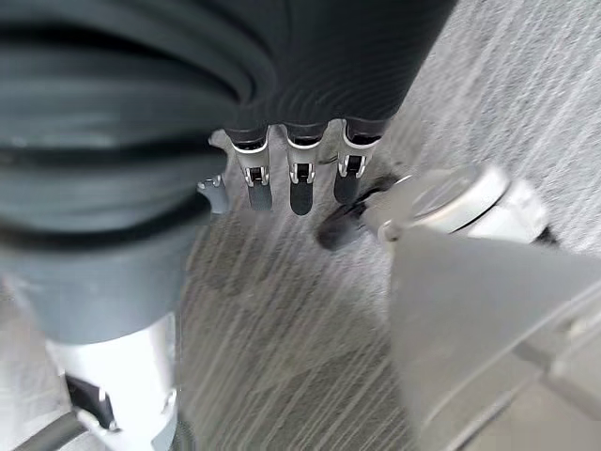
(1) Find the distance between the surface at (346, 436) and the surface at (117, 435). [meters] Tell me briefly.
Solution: Estimated: 0.751 m.
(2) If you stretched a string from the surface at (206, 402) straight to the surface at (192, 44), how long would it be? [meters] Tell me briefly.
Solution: Close to 0.873 m.
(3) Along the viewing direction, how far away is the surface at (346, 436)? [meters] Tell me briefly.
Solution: 0.682 m or so.
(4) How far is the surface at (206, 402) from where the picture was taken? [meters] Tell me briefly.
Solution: Roughly 0.769 m.
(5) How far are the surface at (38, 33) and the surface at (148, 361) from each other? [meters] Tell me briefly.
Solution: Roughly 0.065 m in a straight line.
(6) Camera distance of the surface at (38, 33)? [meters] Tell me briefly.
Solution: 0.033 m from the camera.
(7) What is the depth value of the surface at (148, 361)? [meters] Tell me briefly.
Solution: Somewhere near 0.072 m.
